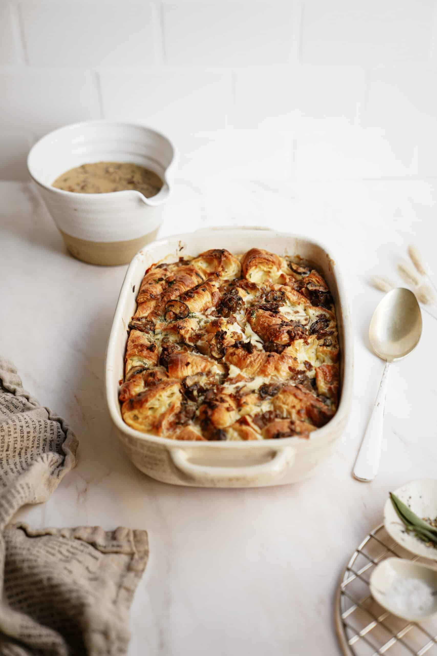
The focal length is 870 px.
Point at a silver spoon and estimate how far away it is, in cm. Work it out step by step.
Pixel: (388, 348)
Edges: (363, 480), (403, 287)
Size in pixels = √((403 − 363)² + (480 − 287)²) = 197 px
Physical size ≈ 20.8 cm
Depth = focal length × physical size ÷ size in pixels = 870 × 20.8 ÷ 197 = 91.9 cm
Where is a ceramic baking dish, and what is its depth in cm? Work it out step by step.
Pixel: (226, 452)
Edges: (223, 486), (232, 230)
Size in pixels = √((232 − 223)² + (486 − 230)²) = 256 px
Physical size ≈ 21.6 cm
Depth = focal length × physical size ÷ size in pixels = 870 × 21.6 ÷ 256 = 73.4 cm
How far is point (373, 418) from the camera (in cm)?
85.0
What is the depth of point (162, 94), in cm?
113.5
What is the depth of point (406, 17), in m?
1.062
